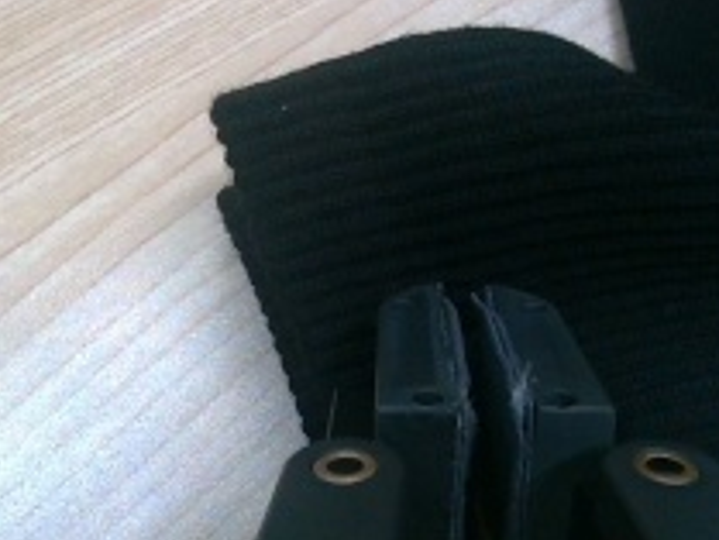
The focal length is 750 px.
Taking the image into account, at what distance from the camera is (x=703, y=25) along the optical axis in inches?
5.54

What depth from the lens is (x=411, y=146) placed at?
4.16 inches

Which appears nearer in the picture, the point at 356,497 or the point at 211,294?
the point at 356,497

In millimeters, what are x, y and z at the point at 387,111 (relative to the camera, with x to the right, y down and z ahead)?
(4, -22, 106)

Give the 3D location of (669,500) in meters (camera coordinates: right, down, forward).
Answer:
(0.028, 0.021, 0.065)

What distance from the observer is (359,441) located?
7.4 cm

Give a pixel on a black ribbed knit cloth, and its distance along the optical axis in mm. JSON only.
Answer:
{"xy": [696, 239], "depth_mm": 110}

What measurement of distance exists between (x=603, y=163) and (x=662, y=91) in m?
0.02

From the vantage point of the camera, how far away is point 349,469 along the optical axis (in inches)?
2.84

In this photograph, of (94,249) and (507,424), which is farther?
(94,249)

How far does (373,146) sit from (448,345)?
3.3cm

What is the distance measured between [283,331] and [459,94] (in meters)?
0.04

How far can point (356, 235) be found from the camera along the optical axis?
0.340 ft

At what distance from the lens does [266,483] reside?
0.11 metres

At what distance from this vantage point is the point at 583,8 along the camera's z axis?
15.2 cm

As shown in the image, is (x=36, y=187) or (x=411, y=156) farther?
(x=36, y=187)

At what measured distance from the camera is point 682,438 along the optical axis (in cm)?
9.5
